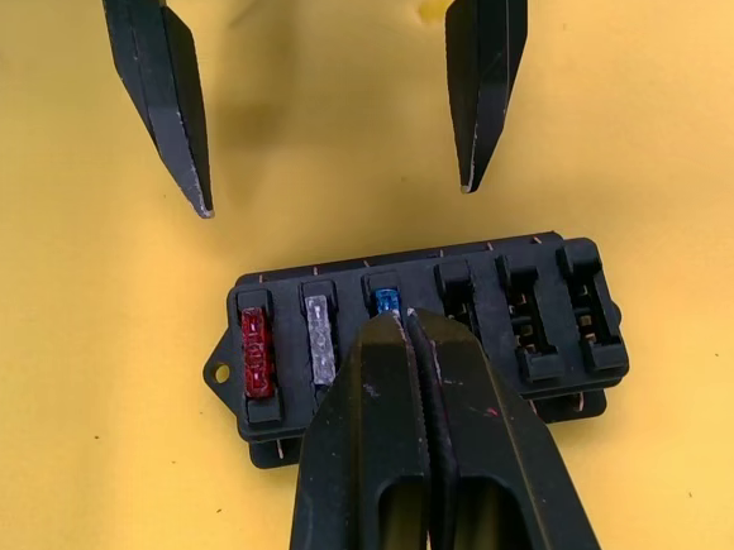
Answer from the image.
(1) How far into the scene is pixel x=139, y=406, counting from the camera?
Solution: I'd say 13.6 cm.
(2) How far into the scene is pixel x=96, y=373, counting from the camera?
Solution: I'd say 13.9 cm.
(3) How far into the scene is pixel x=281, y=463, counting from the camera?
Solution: I'd say 12.4 cm.
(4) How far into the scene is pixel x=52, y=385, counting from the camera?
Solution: I'd say 13.7 cm.
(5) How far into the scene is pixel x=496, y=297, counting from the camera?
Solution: I'd say 12.3 cm.
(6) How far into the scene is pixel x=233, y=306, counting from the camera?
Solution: I'd say 12.2 cm.
